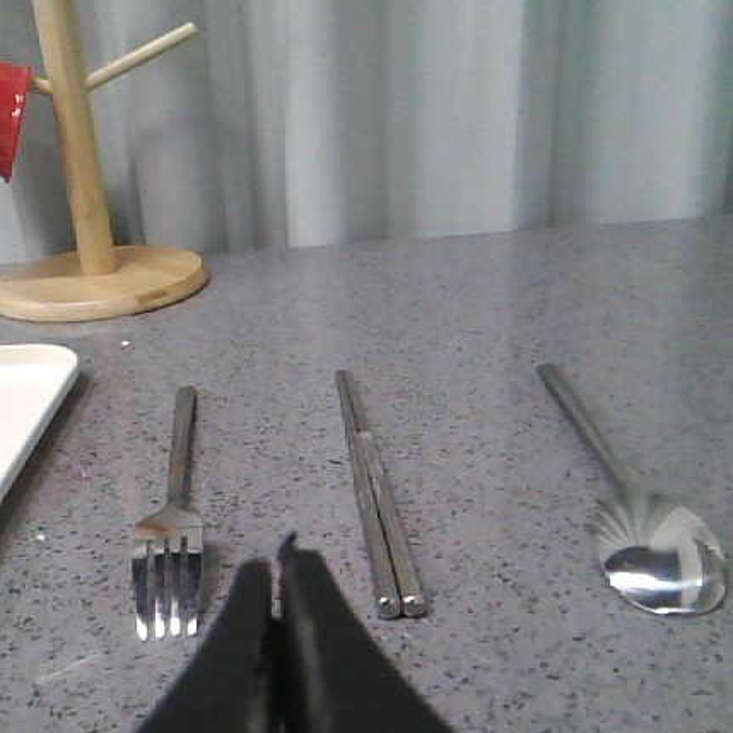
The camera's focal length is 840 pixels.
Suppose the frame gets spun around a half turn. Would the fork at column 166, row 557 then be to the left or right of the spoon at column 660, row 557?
right
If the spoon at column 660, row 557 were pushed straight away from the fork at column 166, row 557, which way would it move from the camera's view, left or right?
right
